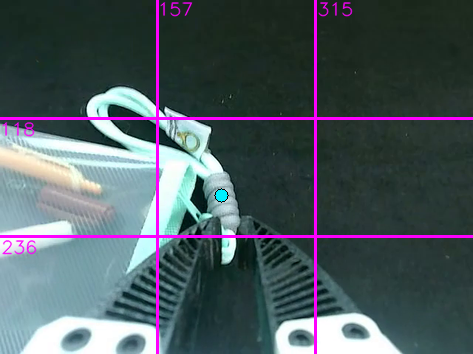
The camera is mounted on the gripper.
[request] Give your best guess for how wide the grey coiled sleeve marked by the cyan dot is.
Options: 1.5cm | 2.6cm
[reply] 1.5cm
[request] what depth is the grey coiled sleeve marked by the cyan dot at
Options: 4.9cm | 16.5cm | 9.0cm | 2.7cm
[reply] 16.5cm
